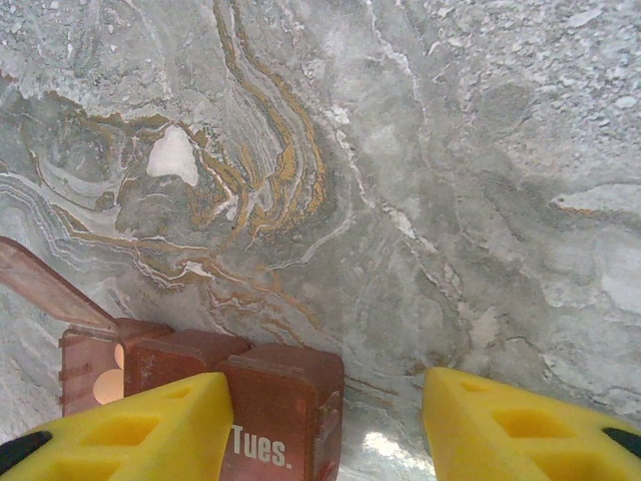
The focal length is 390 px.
Depth estimate for the pale pill at (108, 386), please. (Unit: millimeters) Answer in JSON. Answer: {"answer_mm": 111}
Compare the depth of the spot at pixel (175, 439) and the spot at pixel (324, 200). Which is farther? Answer in JSON. Answer: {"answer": "spot at pixel (324, 200)"}
Nearer to camera: the dark red-brown pill box at (275, 401), or the spot at pixel (599, 426)? Answer in JSON. Answer: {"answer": "spot at pixel (599, 426)"}
Camera distance of the spot at pixel (324, 249) in millimeters? Answer in JSON. Answer: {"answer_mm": 108}
What is the distance between the camera and the spot at pixel (611, 95) in millimeters? Answer in JSON. Answer: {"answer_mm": 82}
